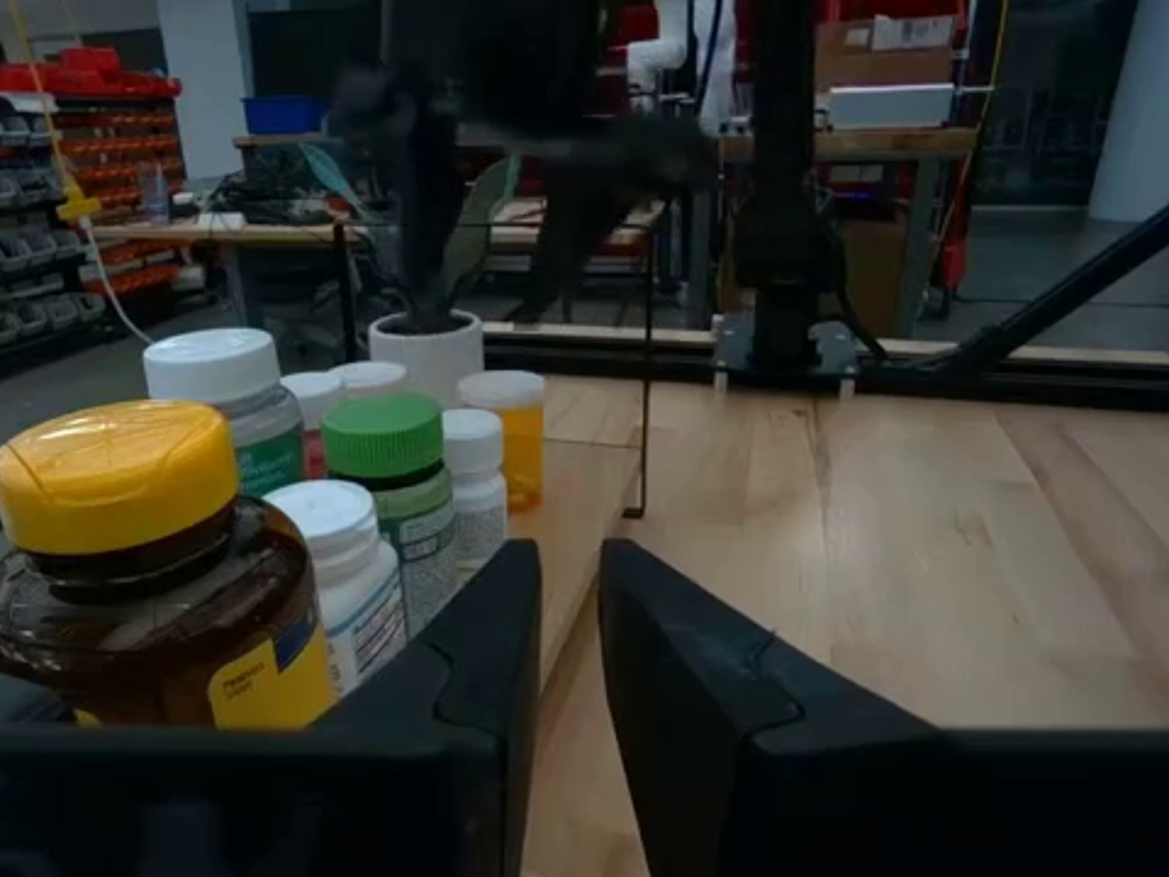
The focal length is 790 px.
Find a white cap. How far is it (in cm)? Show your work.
Location: (208, 366)
Opposite edges: (148, 377), (275, 356)
Size in the image = √((275 − 148)² + (377 − 356)²) = 129 px
Physical size ≈ 4.8 cm
Depth = focal length × physical size ÷ size in the image = 790 × 4.8 ÷ 129 = 29.4 cm
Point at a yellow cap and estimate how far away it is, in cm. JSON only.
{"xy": [118, 473], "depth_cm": 15.0}
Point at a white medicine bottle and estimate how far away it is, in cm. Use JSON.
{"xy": [473, 427], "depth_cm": 31.6}
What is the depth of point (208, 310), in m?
4.22
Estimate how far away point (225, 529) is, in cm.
17.3
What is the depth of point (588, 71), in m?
0.32
